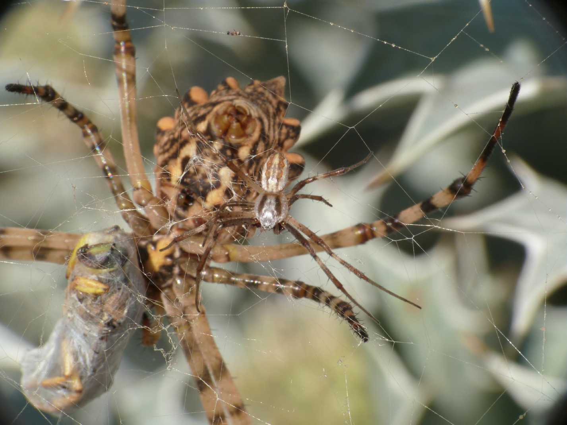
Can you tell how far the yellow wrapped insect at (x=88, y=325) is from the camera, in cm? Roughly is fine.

About 4 cm

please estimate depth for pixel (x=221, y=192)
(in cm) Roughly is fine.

About 4 cm

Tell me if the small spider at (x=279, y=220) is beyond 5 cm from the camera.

No

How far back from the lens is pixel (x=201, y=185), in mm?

About 45 mm

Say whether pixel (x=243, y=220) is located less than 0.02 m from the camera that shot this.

No

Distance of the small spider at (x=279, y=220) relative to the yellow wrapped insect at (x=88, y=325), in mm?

About 17 mm

